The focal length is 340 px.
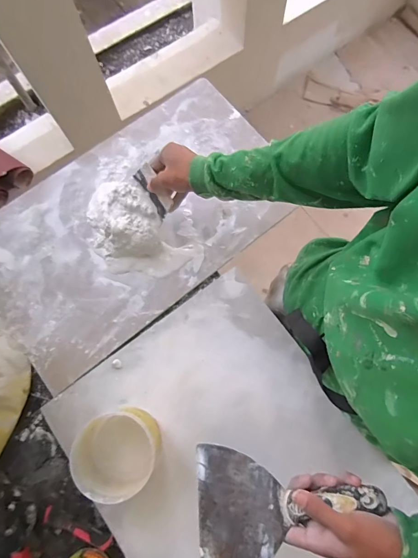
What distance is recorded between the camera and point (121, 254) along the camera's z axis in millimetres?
622

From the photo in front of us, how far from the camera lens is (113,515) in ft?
1.744

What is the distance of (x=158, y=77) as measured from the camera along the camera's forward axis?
1.264 metres

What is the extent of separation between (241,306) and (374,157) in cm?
33.8

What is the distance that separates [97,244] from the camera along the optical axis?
636mm

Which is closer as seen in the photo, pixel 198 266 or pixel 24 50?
pixel 198 266

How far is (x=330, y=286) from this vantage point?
1.349ft

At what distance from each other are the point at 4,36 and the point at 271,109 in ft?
3.627

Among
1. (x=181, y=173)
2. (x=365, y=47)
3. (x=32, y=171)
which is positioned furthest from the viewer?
(x=365, y=47)

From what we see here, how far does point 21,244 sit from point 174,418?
16.57 inches

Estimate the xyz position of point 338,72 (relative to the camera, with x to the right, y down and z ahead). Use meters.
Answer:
(0.647, -1.028, 1.646)

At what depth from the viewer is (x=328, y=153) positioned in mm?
386

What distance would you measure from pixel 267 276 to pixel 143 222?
0.961m

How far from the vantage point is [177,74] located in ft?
4.176

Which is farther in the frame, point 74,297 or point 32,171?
point 32,171

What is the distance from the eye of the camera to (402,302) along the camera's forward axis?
0.874 ft

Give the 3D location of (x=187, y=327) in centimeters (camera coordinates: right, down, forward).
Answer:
(-3.7, 8.6, 60.1)

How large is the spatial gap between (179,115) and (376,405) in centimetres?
63.5

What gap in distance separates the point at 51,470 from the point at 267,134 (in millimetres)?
1530

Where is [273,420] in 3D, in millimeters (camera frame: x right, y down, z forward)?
(108, 231, 553)

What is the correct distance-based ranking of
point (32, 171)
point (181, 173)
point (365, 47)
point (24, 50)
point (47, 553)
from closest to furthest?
point (181, 173), point (47, 553), point (24, 50), point (32, 171), point (365, 47)

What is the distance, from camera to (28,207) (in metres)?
0.654

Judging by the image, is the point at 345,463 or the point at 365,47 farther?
the point at 365,47
